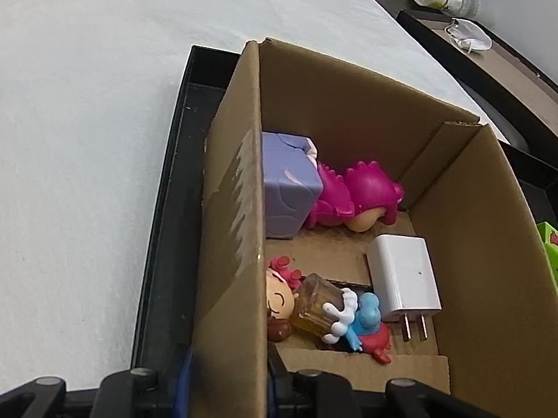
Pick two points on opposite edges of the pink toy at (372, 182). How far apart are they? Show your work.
Real size: about 3.4 cm
Edge pixels: (372, 161), (374, 222)
Size in pixels = sqrt((374 - 372)^2 + (222 - 161)^2) = 61 px
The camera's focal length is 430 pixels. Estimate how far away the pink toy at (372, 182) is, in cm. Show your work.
Depth = focal length * real size / size in pixels = 430 * 3.4 / 61 = 24.0 cm
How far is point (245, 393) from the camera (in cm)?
10.9
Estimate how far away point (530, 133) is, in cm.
44.4
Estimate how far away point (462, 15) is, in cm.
64.5
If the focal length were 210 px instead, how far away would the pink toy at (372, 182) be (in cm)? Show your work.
Depth = focal length * real size / size in pixels = 210 * 3.4 / 61 = 11.7 cm
